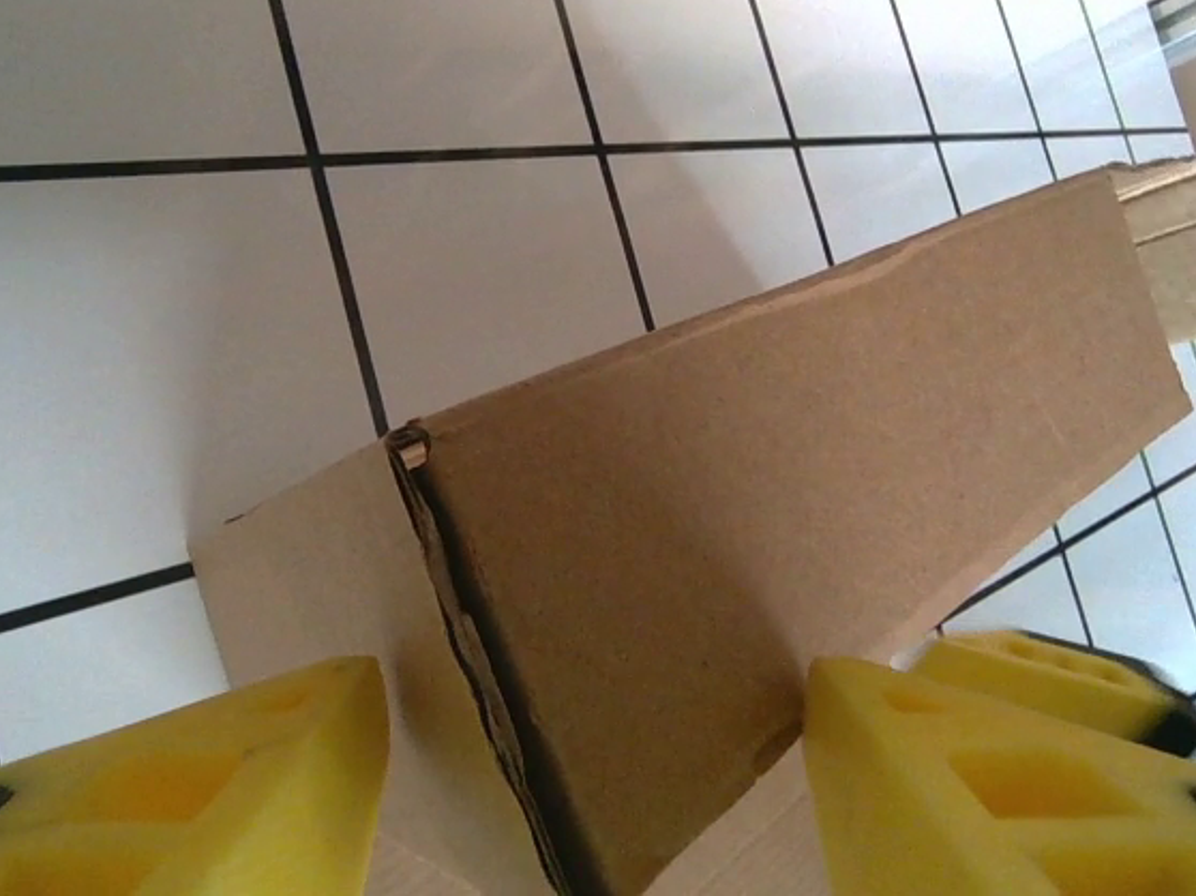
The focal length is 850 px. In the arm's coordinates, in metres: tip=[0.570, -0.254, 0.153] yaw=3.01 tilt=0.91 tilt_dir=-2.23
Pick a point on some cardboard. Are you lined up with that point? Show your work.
Cardboard: at (757, 489)
Where the gripper would land if lowered straight down: (591, 695)
Error right in the picture ≈ 0.014 m
Error up in the picture ≈ 0.022 m
Picture right, in the arm's axes = (cos(yaw), sin(yaw)) = (cos(3.01), sin(3.01)) = (-0.991, 0.131)
Picture up, in the arm's axes = (-sin(yaw), cos(yaw)) = (-0.131, -0.991)
Move = error right * picture right + error up * picture up = 0.014 * (-0.991, 0.131) + 0.022 * (-0.131, -0.991) = (-0.017, -0.020) m
Goal = tip + move = (0.570, -0.254) + (-0.017, -0.020) = (0.553, -0.274) m
Distance to move = sqrt((-0.017)^2 + (-0.020)^2) = 0.026 m
Lined up (within 0.02 m)? 0.026 >= 0.02, so no
